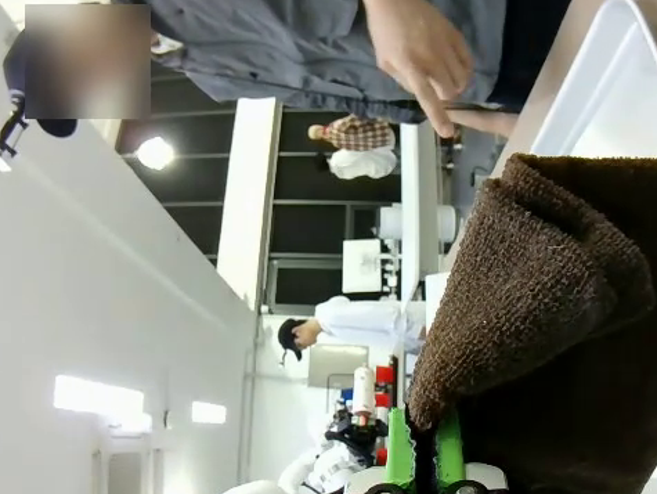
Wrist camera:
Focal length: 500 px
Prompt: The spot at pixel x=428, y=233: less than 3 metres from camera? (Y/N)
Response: Y

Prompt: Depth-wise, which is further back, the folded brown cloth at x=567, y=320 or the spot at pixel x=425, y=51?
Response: spot at pixel x=425, y=51

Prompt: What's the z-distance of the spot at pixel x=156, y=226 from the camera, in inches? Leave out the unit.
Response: 144.0

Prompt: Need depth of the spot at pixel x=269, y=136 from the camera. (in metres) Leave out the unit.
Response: 7.114

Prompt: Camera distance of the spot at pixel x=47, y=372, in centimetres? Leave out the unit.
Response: 219.6

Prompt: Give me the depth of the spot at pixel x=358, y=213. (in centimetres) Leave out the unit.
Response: 720.1

